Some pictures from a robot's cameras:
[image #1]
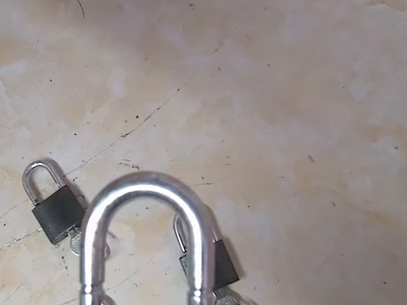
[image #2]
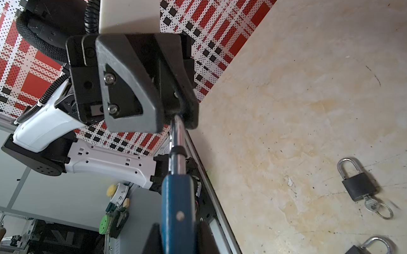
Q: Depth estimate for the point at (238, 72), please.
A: 67.0 centimetres
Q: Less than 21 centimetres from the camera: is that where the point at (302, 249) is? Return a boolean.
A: false
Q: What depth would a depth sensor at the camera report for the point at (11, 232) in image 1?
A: 26.0 centimetres
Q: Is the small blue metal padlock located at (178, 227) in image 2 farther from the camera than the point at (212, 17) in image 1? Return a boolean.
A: false
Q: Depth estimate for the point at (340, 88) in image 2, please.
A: 42.6 centimetres
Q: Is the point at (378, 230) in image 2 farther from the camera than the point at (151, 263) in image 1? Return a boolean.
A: true
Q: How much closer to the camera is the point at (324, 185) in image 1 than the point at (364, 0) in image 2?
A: 17.4 centimetres
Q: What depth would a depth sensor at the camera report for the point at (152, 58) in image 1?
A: 31.3 centimetres
